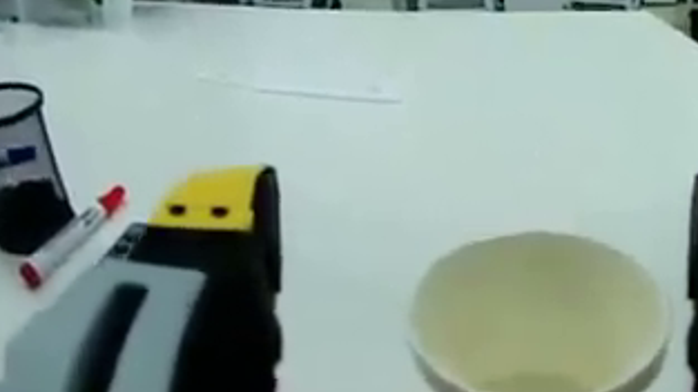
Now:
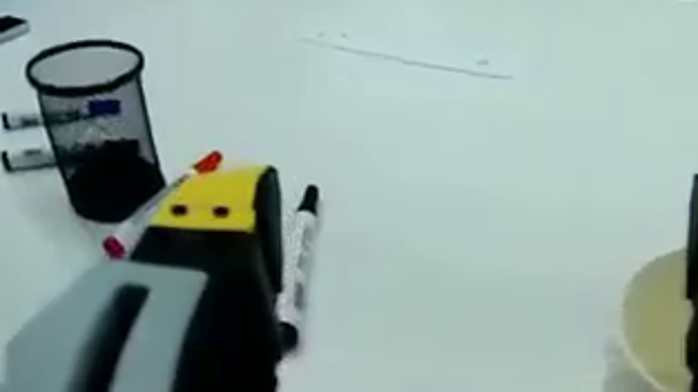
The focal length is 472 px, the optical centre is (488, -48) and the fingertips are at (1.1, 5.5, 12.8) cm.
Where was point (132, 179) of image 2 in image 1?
[46, 215]
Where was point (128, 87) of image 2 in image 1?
[30, 123]
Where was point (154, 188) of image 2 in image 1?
[64, 220]
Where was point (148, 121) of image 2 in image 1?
[54, 161]
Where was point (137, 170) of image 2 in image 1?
[51, 208]
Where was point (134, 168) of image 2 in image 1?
[49, 206]
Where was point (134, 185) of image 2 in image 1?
[48, 220]
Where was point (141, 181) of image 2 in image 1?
[54, 216]
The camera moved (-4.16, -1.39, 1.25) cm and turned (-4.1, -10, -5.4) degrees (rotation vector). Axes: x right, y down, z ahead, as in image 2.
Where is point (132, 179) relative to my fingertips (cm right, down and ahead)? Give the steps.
Match in image 1: (46, 215)
Lens distortion: too large to triangulate
Depth by eye ~ 20.3 cm
Right of the camera ~ -22.1 cm
Down from the camera ~ 14.1 cm
From the fingertips = (right, down, depth) - fingertips = (-22.1, 14.1, 20.3) - (1.1, 5.5, 12.8) = (-23.2, 8.6, 7.5) cm
Would the fingertips close on that exact spot? no
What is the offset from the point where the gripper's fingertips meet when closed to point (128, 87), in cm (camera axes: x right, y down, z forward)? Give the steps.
Match in image 1: (30, 123)
Lens distortion: too large to triangulate
Depth by eye ~ 20.7 cm
Right of the camera ~ -21.1 cm
Down from the camera ~ 8.0 cm
From the fingertips = (right, down, depth) - fingertips = (-21.1, 8.0, 20.7) - (1.1, 5.5, 12.8) = (-22.2, 2.5, 7.9) cm
Would the fingertips close on that exact spot? no
